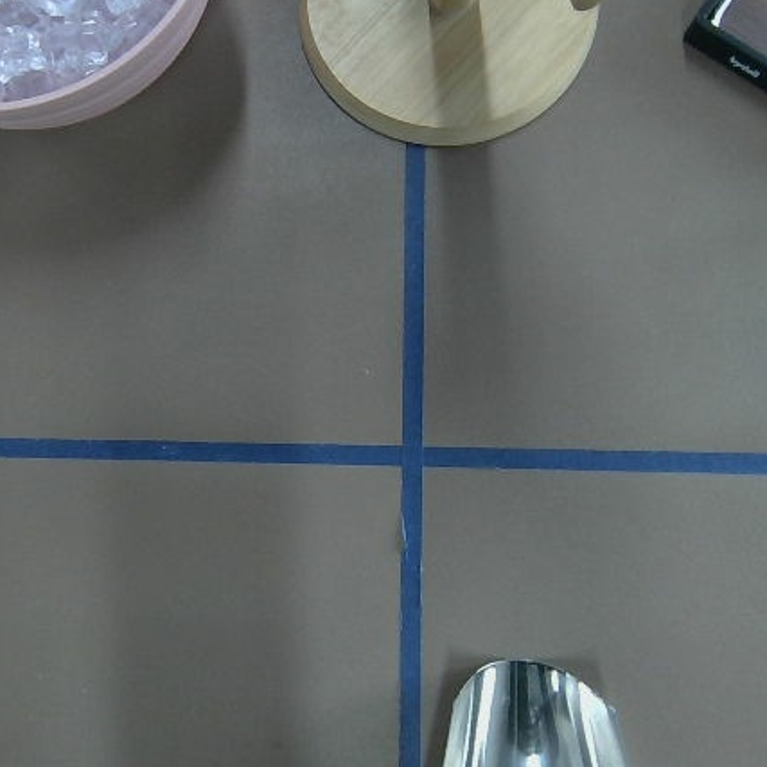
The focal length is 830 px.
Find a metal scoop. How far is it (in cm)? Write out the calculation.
Pixel: (536, 733)
Opposite edges: (448, 727), (618, 727)
Size in the image = 618 - 448 = 170 px
Real size ≈ 7.7 cm
Depth = focal length × real size / size in the image = 830 × 7.7 / 170 = 37.6 cm
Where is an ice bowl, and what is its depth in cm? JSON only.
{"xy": [6, 13], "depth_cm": 39.3}
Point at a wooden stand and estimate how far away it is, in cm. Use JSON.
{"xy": [449, 44], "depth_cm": 41.9}
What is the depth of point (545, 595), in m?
0.396
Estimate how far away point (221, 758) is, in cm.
40.1
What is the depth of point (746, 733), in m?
0.381
